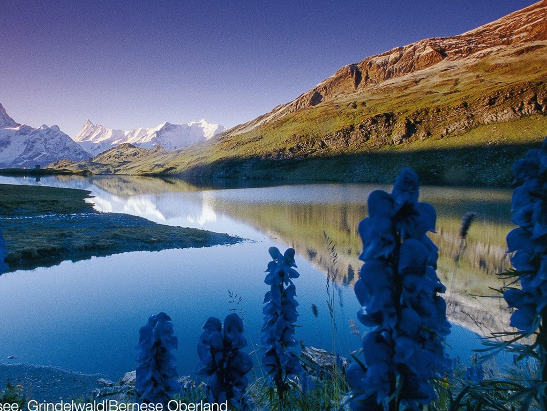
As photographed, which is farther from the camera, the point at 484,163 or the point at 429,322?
the point at 484,163

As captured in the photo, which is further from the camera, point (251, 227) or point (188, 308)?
point (251, 227)

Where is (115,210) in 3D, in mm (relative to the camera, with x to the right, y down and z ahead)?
(-24306, 712, 47877)

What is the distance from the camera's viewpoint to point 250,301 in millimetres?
13506

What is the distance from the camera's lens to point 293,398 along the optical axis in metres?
2.86

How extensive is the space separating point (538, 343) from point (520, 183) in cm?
124

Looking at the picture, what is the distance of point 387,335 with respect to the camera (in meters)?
1.56

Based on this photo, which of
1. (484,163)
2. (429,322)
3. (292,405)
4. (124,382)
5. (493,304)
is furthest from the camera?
(484,163)

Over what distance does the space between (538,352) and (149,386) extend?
3.30 meters

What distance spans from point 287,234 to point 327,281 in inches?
892

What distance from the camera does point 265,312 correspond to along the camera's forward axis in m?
3.26

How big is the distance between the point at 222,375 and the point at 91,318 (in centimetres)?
1213

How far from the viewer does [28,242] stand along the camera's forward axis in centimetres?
2274

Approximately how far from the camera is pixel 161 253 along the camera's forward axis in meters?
22.8

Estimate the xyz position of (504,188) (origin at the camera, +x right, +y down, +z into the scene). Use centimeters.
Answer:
(4723, -344, 6398)

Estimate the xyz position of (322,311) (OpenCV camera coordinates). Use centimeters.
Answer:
(198, 425, 1260)

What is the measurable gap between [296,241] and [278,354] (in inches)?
851

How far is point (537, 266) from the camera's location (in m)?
2.15

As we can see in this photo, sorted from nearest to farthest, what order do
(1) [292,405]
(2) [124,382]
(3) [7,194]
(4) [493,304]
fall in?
(1) [292,405] → (2) [124,382] → (4) [493,304] → (3) [7,194]

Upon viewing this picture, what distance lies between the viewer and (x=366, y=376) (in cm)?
156

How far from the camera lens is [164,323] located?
329 centimetres

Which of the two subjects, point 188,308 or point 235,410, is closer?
point 235,410

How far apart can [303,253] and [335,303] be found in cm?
851
